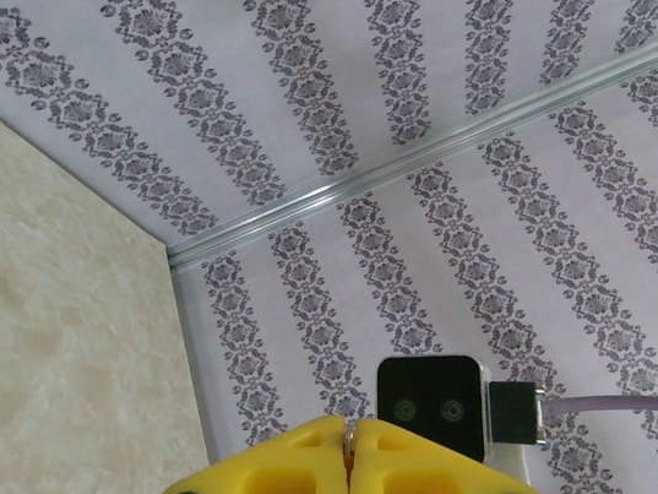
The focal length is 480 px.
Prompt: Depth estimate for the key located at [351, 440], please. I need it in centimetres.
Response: Roughly 7.9 centimetres.

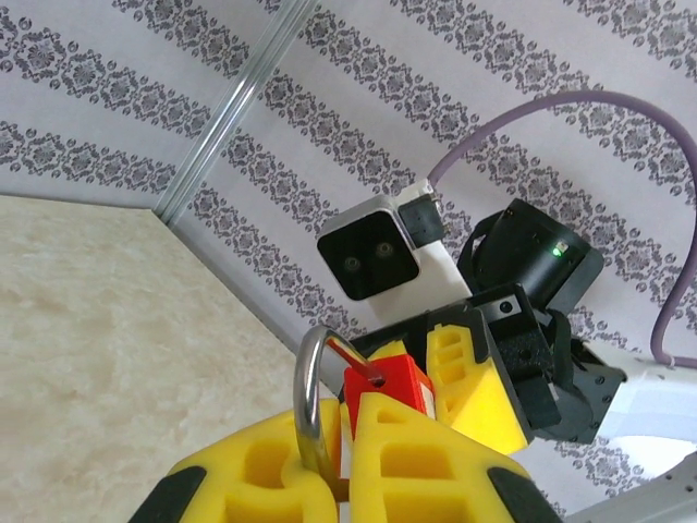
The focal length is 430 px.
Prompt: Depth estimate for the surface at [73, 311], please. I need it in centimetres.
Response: Roughly 50.6 centimetres.

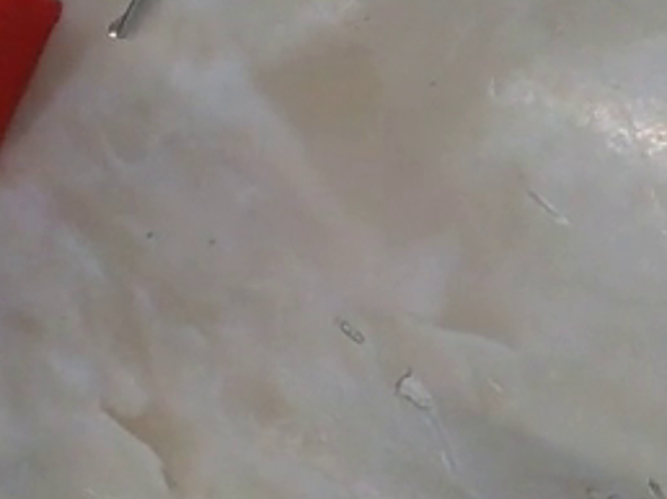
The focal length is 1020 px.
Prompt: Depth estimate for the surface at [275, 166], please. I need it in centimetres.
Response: Roughly 19.4 centimetres.

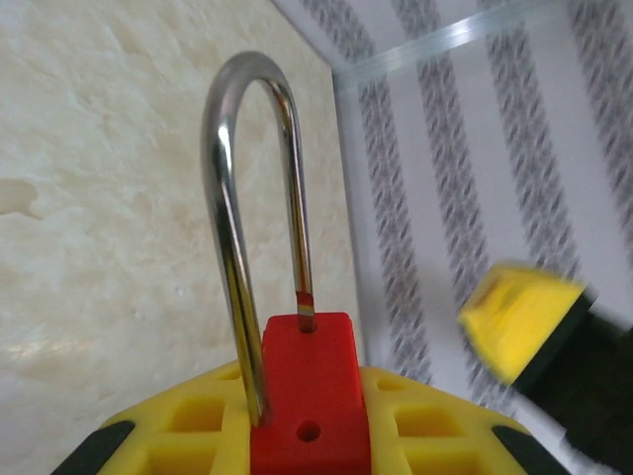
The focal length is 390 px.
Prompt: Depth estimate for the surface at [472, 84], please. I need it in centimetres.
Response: Roughly 75.0 centimetres.

